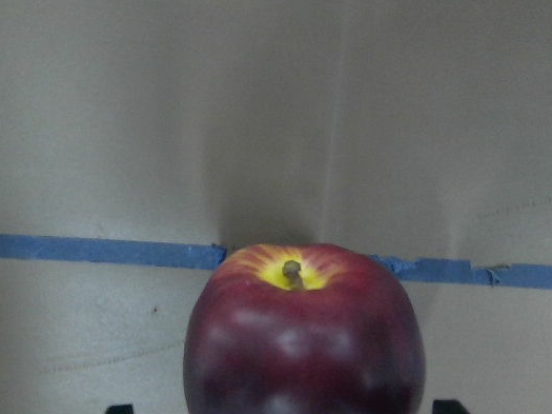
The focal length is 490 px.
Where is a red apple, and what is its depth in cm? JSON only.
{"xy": [303, 357], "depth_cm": 13.0}
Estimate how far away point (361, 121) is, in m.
0.176
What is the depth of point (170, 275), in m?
0.195
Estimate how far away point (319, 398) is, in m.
0.130
